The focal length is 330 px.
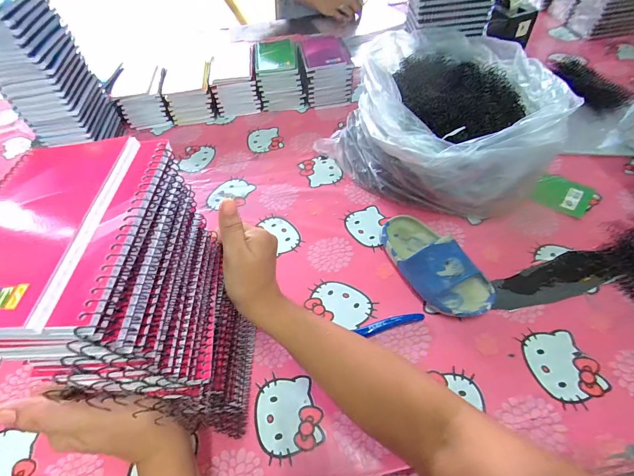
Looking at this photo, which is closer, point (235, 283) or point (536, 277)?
point (235, 283)

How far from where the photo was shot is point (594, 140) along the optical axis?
2.283 feet

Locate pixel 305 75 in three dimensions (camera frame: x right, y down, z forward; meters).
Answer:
(-0.025, -0.339, 0.692)

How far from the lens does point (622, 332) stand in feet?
1.29

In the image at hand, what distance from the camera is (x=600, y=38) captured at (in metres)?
0.83

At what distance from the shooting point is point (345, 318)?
442 millimetres

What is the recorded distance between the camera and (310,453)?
1.155 feet

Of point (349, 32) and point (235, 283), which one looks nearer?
point (235, 283)

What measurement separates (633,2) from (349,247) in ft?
3.16

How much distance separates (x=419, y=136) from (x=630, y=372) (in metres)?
0.36

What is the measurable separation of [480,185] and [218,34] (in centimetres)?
97.6

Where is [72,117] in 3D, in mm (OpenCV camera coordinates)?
(-425, -208, 576)

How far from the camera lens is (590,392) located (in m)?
0.36

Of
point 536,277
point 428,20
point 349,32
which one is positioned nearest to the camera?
point 536,277

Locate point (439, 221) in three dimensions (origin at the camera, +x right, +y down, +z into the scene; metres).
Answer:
(0.191, -0.025, 0.519)

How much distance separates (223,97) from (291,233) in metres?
0.38

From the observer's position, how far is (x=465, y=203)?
501 millimetres

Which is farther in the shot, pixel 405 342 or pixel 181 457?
pixel 405 342

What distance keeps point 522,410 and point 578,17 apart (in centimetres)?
108.0

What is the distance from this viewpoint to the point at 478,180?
0.47 m

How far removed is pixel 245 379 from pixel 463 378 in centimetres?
25.0

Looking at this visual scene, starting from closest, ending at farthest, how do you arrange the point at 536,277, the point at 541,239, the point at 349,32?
the point at 536,277
the point at 541,239
the point at 349,32

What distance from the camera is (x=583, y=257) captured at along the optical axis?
1.499 feet
